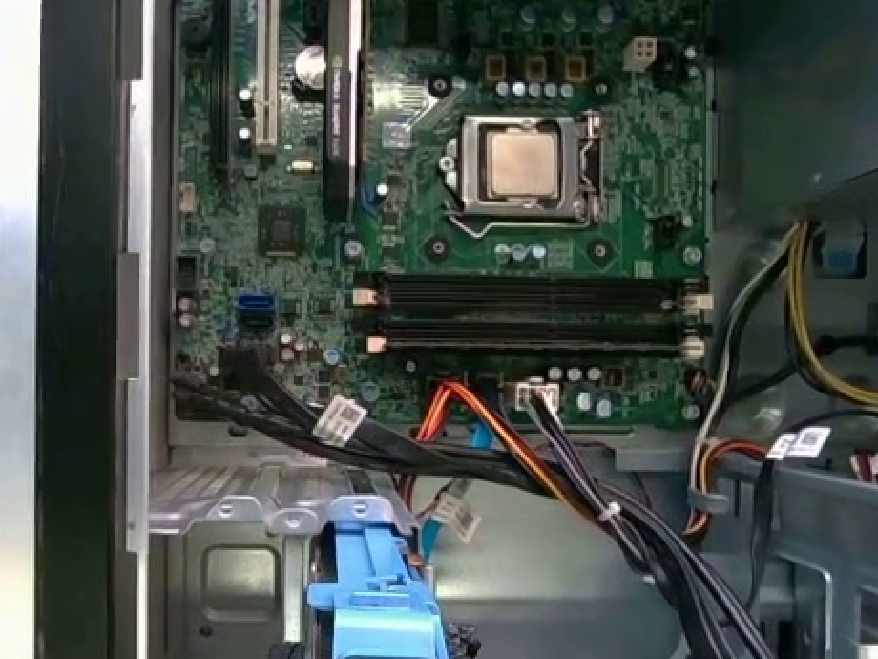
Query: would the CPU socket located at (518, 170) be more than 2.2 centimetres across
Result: yep
